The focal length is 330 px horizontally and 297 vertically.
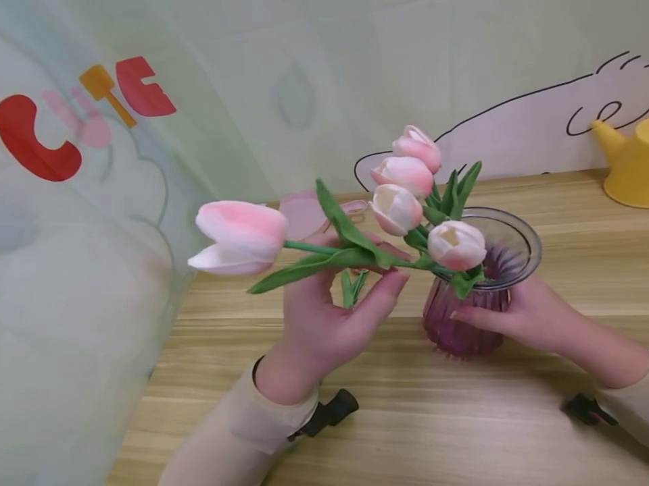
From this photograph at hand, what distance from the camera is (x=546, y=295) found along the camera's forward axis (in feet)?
1.058

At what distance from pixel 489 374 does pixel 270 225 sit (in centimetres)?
39.9

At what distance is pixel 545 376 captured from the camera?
400mm

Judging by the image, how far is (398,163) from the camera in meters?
0.237

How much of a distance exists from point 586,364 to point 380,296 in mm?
243

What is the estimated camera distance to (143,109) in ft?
1.809

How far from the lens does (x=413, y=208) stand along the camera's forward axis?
0.226 m

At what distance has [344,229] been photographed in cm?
19.9

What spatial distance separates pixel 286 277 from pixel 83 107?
0.451 m

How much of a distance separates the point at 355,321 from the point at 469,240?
0.100 meters

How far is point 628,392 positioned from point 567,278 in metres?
0.214

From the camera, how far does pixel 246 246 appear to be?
0.157m

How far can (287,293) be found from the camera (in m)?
0.239

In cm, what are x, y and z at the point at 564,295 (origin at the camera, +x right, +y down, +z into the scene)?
(33.5, 8.1, 45.6)

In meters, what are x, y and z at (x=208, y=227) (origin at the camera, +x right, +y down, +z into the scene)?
(-0.055, -0.008, 0.156)

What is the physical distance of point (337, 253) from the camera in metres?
0.193

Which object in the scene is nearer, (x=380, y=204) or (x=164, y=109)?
(x=380, y=204)

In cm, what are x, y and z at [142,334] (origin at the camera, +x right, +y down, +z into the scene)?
(-27.4, 15.3, 50.4)

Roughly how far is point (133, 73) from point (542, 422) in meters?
0.761
